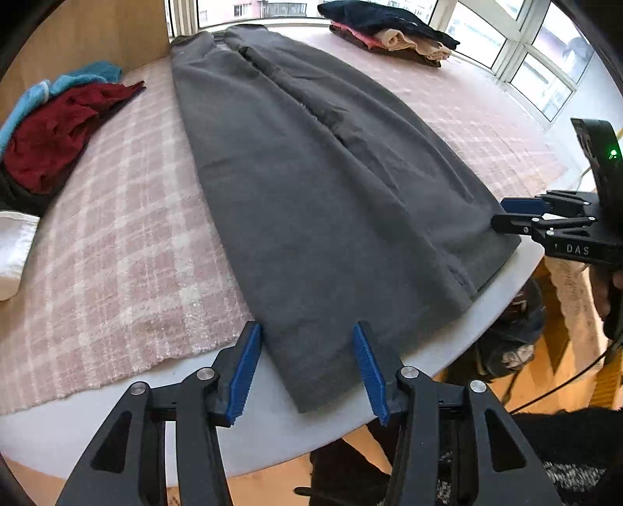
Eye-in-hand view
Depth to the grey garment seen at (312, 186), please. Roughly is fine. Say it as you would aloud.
sixteen centimetres
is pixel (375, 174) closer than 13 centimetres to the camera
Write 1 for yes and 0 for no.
0
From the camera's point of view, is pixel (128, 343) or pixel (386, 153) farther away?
pixel (386, 153)
